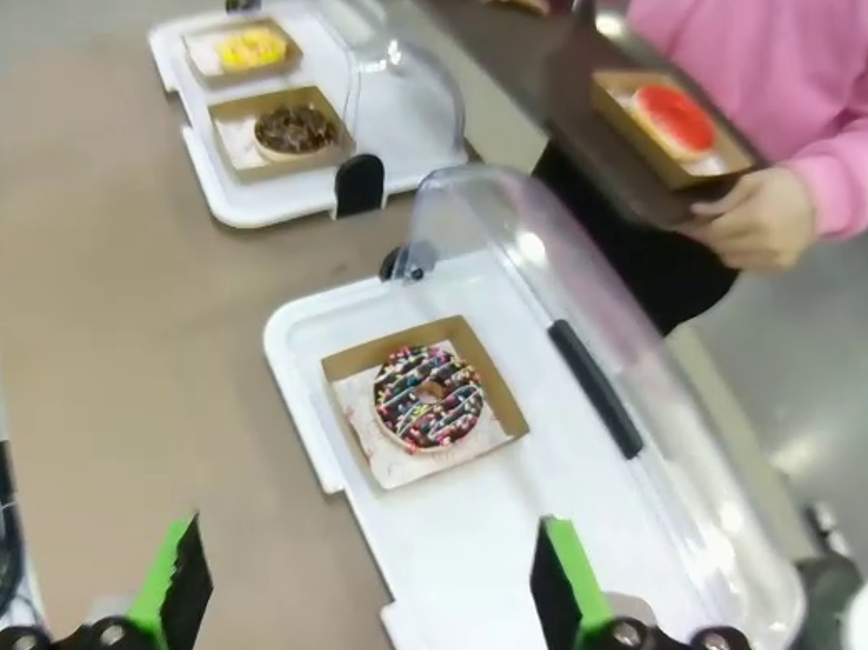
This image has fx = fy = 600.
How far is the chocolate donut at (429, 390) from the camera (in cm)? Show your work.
Physical size ≈ 9.2 cm
Edge pixels: (388, 359), (465, 436)
Apparent size = sqrt((465 - 388)^2 + (436 - 359)^2) = 109 px
Distance = focal length * physical size / apparent size = 600 * 9.2 / 109 = 50.6 cm
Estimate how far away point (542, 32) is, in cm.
58.9
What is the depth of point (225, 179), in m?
0.632
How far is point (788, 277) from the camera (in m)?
2.011
